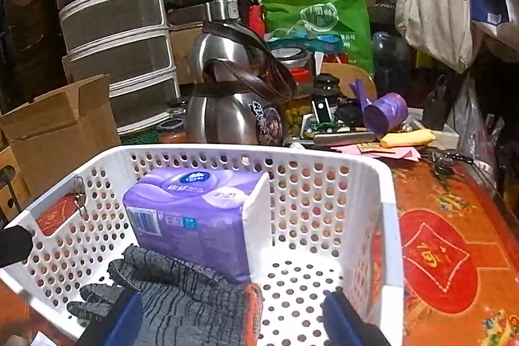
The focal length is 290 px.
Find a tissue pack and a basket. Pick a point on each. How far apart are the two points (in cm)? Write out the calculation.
Tissue pack: at (188, 214), depth ~ 23.0 cm
Basket: at (386, 223), depth ~ 15.6 cm
Offset across the image ~ 12.8 cm
Depth offset = 23.0 - 15.6 = 7.4 cm
Distance = sqrt(offset across the image**2 + depth offset**2) = sqrt(12.8**2 + 7.4**2) = 14.8 cm
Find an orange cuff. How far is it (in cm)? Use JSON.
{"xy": [254, 313], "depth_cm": 23.6}
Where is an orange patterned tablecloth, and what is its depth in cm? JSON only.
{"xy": [472, 295], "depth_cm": 22.5}
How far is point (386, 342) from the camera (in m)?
0.08
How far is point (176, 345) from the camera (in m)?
0.22
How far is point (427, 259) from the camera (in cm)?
28.0
